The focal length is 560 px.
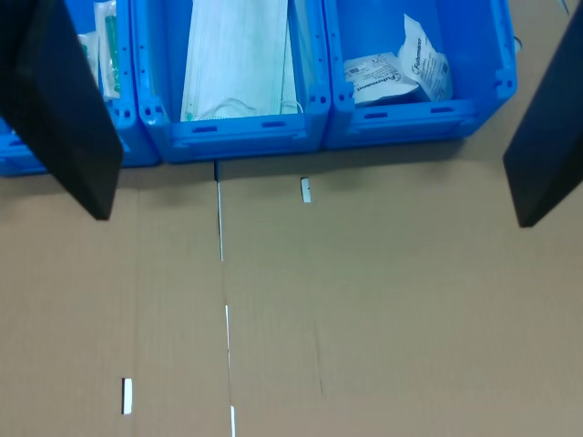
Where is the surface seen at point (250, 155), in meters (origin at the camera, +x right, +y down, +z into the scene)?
(-0.040, -0.059, 0.529)

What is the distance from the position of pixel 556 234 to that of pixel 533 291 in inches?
2.50

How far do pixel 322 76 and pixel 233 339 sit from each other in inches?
8.83

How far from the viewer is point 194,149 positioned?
499mm

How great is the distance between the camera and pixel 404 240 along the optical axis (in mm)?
510

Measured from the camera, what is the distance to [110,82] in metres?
0.541

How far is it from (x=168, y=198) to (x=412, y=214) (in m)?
0.226

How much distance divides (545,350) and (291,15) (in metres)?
0.387

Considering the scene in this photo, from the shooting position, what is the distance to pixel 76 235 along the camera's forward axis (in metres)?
0.501

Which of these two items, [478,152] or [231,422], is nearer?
[231,422]

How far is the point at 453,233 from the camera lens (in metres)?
0.514

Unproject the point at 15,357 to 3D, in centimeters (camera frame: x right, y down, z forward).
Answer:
(-22.2, 11.2, 45.4)

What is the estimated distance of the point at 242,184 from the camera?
0.530 meters

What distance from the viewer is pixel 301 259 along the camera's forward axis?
49.8 cm

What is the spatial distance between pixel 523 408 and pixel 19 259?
435mm

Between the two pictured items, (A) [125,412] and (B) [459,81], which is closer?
(A) [125,412]

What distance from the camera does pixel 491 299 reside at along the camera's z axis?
488 mm

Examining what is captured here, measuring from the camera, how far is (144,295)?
479 millimetres

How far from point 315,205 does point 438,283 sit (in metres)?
0.130

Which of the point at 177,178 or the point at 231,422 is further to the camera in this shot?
the point at 177,178

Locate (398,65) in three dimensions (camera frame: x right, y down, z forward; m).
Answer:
(0.097, -0.142, 0.524)
